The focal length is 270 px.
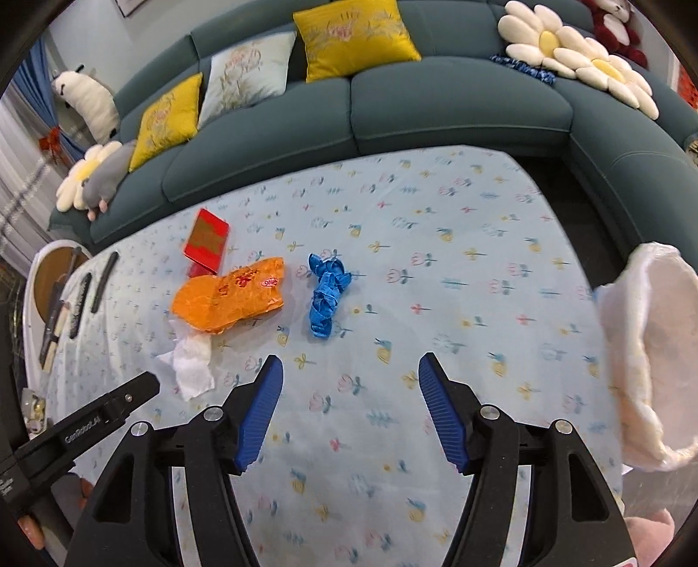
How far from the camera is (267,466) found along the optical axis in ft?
0.63

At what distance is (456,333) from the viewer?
21.4 centimetres

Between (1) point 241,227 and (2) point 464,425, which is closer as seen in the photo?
(2) point 464,425

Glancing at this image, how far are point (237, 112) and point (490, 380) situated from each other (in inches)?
42.18

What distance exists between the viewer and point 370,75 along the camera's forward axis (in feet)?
2.26

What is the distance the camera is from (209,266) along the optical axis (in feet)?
1.00

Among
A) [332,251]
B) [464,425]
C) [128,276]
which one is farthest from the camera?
[128,276]

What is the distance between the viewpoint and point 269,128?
66.2cm

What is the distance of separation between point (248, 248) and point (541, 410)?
1.184ft

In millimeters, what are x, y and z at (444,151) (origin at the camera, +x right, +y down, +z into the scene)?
(135, -205, 336)

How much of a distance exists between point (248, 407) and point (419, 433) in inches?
5.94

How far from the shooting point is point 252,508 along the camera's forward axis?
17.3 centimetres

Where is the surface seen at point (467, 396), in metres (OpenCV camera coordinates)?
(0.040, 0.035, 0.082)

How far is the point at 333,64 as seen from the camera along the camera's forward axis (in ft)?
2.39

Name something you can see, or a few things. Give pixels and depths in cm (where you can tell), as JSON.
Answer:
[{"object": "dark teal sectional sofa", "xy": [436, 109], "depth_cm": 56.5}, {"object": "red packet", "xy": [206, 237], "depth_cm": 31.6}, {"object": "orange wrapper", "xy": [230, 296], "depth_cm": 25.7}, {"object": "blue crumpled scrap", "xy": [326, 294], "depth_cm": 24.4}, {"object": "white-lined trash bin", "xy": [649, 349]}, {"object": "table", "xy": [436, 217], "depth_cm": 27.8}]

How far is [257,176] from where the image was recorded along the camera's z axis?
0.73 m

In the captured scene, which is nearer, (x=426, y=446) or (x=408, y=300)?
(x=426, y=446)

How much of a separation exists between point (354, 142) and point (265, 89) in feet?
1.47
